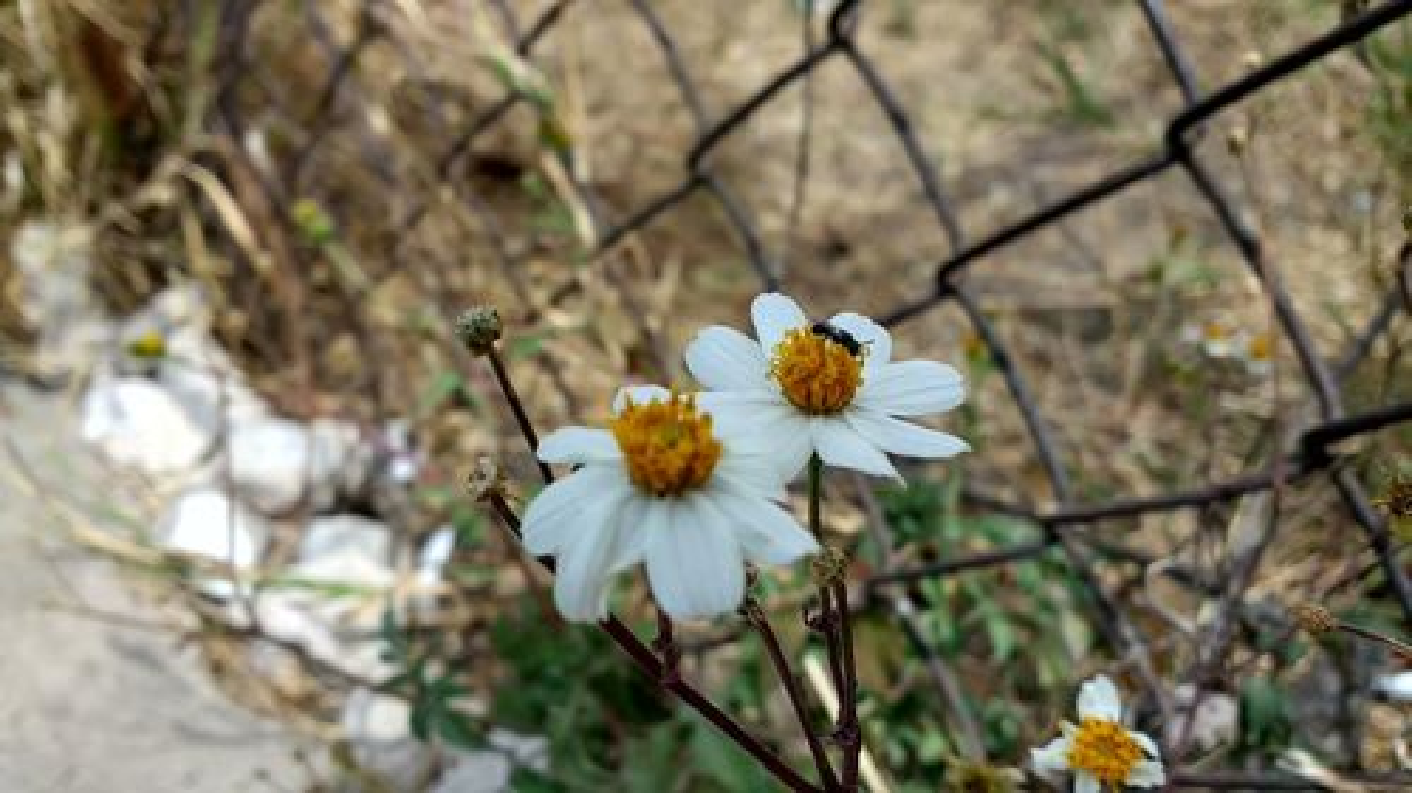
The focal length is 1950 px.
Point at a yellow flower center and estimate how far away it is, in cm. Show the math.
Position in the image: (667, 444)
Edges: (619, 413), (710, 475)
Apparent size = sqrt((710 - 619)^2 + (475 - 413)^2) = 110 px
True size ≈ 1.2 cm
Distance from the camera = focal length * true size / apparent size = 1950 * 1.2 / 110 = 21.3 cm
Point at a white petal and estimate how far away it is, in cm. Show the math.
Position in the image: (905, 436)
Edges: (845, 419), (970, 450)
Apparent size = sqrt((970 - 845)^2 + (450 - 419)^2) = 129 px
True size ≈ 1.5 cm
Distance from the camera = focal length * true size / apparent size = 1950 * 1.5 / 129 = 22.7 cm
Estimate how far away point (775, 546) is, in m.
0.206
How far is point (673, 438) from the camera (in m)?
0.215
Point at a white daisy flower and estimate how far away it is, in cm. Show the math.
Position in the image: (659, 509)
Edges: (532, 503), (817, 543)
Apparent size = sqrt((817 - 532)^2 + (543 - 503)^2) = 288 px
True size ≈ 3.1 cm
Distance from the camera = focal length * true size / apparent size = 1950 * 3.1 / 288 = 21.0 cm
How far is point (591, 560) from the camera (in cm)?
20.4
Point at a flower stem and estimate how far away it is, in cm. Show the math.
Position in the image: (628, 636)
Edges: (487, 354), (792, 788)
Apparent size = sqrt((792 - 487)^2 + (788 - 354)^2) = 530 px
True size ≈ 6.0 cm
Distance from the camera = focal length * true size / apparent size = 1950 * 6.0 / 530 = 22.1 cm
